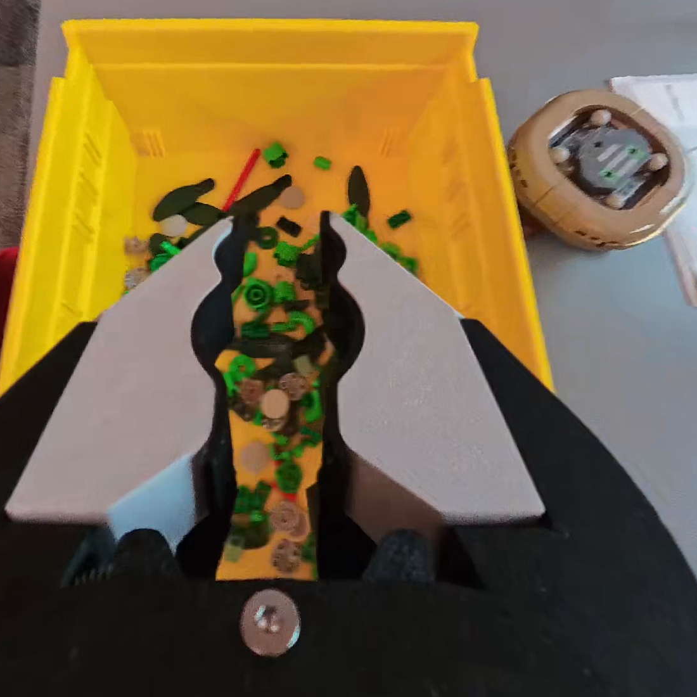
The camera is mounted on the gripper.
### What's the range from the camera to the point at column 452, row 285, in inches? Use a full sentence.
From where the picture was taken, the point at column 452, row 285 is about 11.1 inches away.

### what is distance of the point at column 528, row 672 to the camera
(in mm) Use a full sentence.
Looking through the camera, the point at column 528, row 672 is about 55 millimeters away.

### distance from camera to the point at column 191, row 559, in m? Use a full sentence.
The distance from the camera to the point at column 191, row 559 is 0.272 meters.

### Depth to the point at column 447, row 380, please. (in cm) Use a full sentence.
From the lens, the point at column 447, row 380 is about 8.6 centimeters away.

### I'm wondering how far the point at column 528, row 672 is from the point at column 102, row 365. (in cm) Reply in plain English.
Straight-line distance, the point at column 102, row 365 to the point at column 528, row 672: 6.9 centimeters.

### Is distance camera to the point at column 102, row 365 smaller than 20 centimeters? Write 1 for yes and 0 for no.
1

